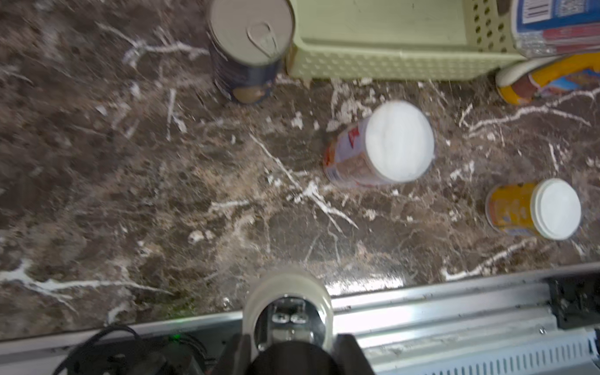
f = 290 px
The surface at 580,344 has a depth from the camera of 42.9 centimeters.
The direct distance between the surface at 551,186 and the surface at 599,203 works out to 19.8 centimeters.
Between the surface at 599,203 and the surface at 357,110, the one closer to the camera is the surface at 357,110.
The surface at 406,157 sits 25.4 centimeters from the camera.
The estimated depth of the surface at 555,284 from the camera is 42.1 centimeters.
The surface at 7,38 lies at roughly 29.4 centimeters from the camera.
